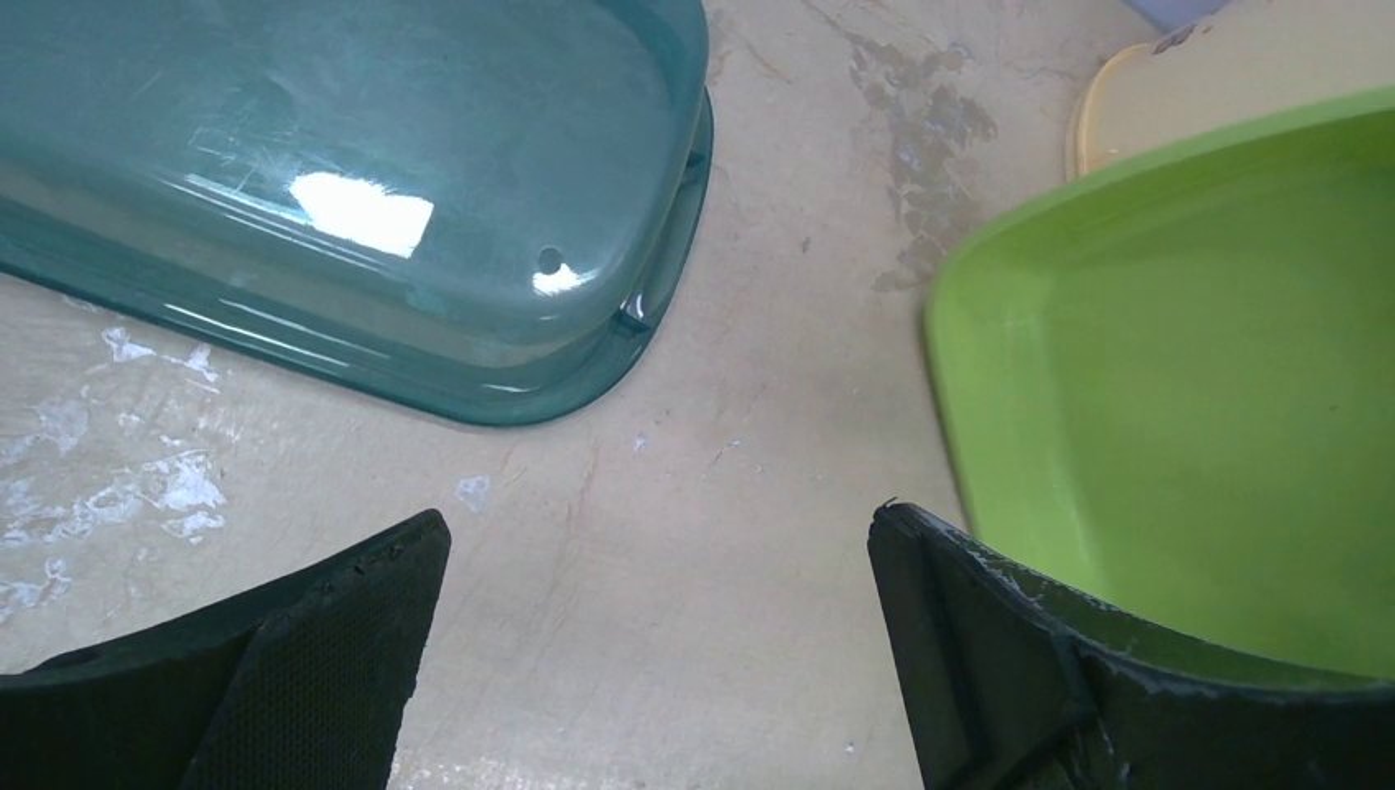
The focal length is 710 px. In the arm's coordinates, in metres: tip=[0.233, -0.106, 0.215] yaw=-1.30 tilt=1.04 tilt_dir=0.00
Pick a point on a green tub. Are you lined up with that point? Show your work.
Green tub: pixel (1160, 316)
Going straight down, the gripper lands at: (507, 514)
Error right in the picture ≈ 0.313 m
Error up in the picture ≈ 0.104 m
Picture right, in the arm's axes = (cos(yaw), sin(yaw)) = (cos(-1.30), sin(-1.30)) = (0.267, -0.964)
Picture up, in the arm's axes = (-sin(yaw), cos(yaw)) = (0.964, 0.267)
Move = error right × picture right + error up × picture up = 0.313 × (0.267, -0.964) + 0.104 × (0.964, 0.267) = (0.184, -0.274) m
Goal = tip + move = (0.233, -0.106) + (0.184, -0.274) = (0.417, -0.380) m
Length of the move = √(0.184² + (-0.274)²) = 0.330 m
Lined up (within 0.02 m)? 0.330 ≥ 0.02, so no
